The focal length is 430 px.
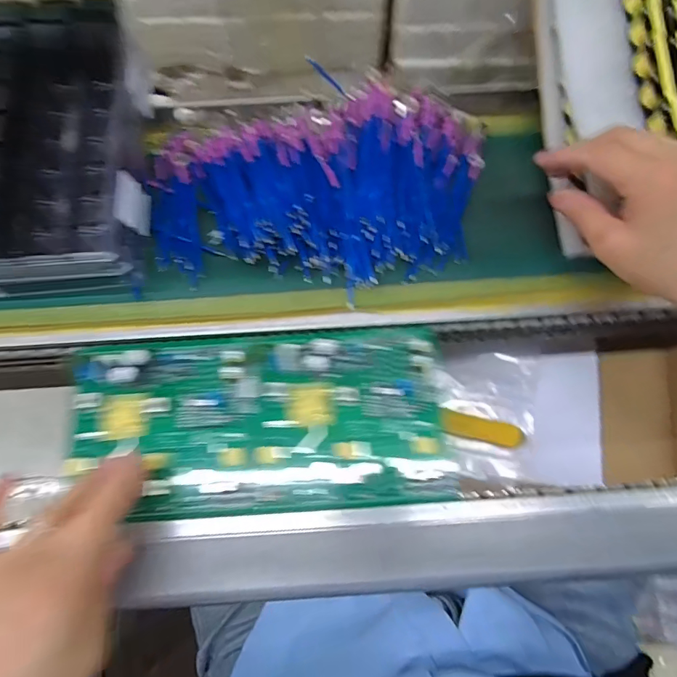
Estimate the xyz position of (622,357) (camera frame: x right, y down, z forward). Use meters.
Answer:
(0.270, 0.018, 0.410)

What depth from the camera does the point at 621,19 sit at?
0.323 metres

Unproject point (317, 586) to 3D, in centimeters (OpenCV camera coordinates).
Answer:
(-1.3, 15.4, 26.8)

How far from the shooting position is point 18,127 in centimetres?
30.0

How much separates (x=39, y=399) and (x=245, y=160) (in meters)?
0.392

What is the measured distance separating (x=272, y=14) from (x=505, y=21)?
22.9 centimetres

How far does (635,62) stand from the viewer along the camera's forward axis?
315 millimetres

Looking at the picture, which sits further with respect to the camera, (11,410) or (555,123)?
(11,410)

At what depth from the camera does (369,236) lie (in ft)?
1.063

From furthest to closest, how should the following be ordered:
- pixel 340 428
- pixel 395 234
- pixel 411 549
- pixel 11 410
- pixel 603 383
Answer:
pixel 11 410
pixel 603 383
pixel 395 234
pixel 340 428
pixel 411 549

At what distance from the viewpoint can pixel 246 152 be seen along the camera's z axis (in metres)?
0.347

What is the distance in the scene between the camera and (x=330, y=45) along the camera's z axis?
44.9cm

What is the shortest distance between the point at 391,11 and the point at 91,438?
0.475m

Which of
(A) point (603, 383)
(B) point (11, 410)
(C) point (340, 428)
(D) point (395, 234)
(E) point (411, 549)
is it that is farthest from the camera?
(B) point (11, 410)

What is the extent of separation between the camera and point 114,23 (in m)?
0.326

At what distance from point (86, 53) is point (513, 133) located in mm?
345

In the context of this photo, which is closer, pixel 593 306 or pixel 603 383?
pixel 593 306

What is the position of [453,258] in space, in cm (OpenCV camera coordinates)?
(8.8, -6.1, 33.0)

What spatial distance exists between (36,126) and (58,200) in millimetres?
58

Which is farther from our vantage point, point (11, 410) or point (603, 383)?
point (11, 410)

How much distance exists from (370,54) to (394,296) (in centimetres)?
31.5

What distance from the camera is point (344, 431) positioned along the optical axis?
0.975 ft

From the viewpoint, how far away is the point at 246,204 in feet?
1.032
